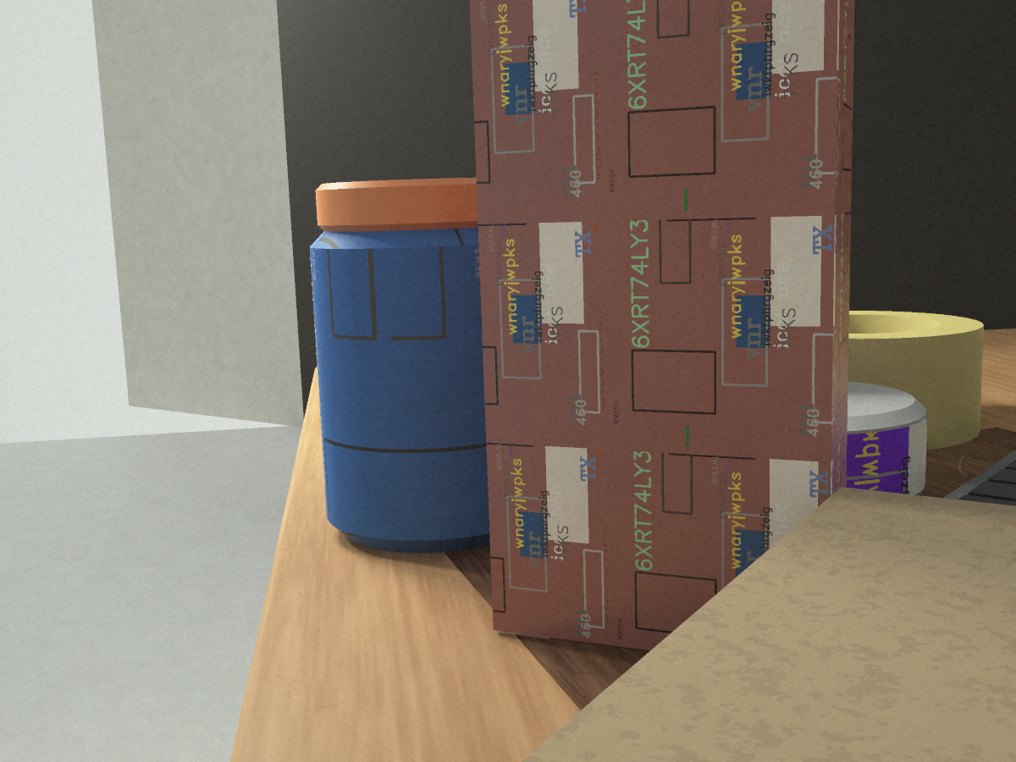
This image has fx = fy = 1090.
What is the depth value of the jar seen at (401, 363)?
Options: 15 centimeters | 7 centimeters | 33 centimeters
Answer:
33 centimeters
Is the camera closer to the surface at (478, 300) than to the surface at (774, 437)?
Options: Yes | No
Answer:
No
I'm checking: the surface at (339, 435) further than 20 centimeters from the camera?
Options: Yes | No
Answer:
Yes
